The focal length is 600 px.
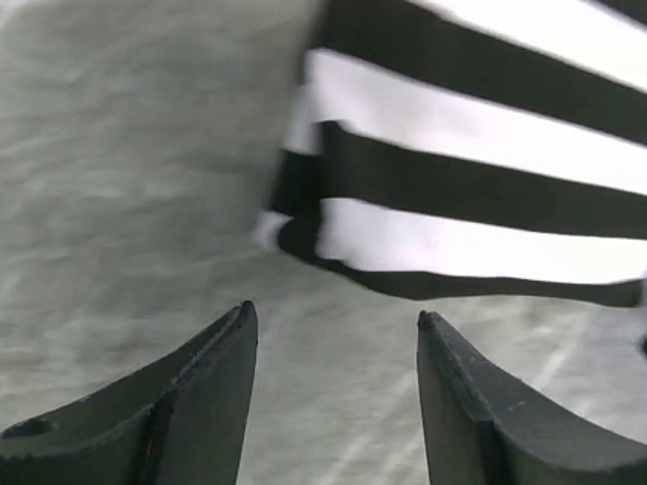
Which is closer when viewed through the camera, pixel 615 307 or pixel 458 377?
pixel 458 377

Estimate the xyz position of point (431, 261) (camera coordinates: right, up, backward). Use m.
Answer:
(0.037, -0.007, -0.203)

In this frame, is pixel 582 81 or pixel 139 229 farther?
pixel 582 81

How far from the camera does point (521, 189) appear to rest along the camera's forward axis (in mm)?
212

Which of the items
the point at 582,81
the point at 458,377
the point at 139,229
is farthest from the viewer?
the point at 582,81

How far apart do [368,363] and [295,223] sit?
71 mm

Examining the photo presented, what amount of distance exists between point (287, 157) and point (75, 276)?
0.217 ft

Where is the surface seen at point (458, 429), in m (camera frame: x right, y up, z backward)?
(0.020, -0.028, -0.087)

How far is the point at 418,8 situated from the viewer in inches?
6.81

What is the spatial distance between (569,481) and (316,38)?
0.144 m

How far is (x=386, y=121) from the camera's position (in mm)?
180

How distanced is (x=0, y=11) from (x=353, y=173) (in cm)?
9.6

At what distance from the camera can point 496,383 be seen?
0.312 feet

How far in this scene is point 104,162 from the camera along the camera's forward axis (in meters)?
0.153

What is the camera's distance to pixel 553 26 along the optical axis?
0.633ft

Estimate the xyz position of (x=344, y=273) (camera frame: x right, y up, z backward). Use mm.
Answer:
(7, -10, -198)

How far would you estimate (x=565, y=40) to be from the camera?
19.6cm

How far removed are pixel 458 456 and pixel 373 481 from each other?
183 millimetres

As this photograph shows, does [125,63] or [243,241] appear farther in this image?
[243,241]

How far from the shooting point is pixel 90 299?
0.166 meters

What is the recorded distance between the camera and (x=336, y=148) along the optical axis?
176mm

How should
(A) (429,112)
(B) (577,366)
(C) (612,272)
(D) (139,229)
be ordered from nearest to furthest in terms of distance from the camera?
(D) (139,229) → (A) (429,112) → (C) (612,272) → (B) (577,366)

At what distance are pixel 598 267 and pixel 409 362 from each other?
9.3cm
